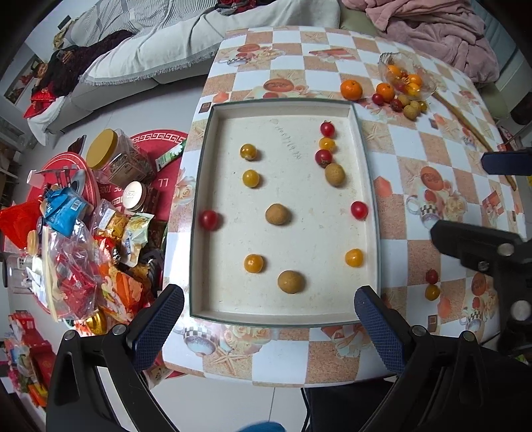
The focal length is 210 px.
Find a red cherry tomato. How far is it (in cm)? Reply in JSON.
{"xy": [207, 218], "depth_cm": 23.8}
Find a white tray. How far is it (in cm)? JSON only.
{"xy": [313, 245], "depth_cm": 23.8}
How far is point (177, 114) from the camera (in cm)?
100.1
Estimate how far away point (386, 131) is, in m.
0.264
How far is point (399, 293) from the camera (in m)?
0.217
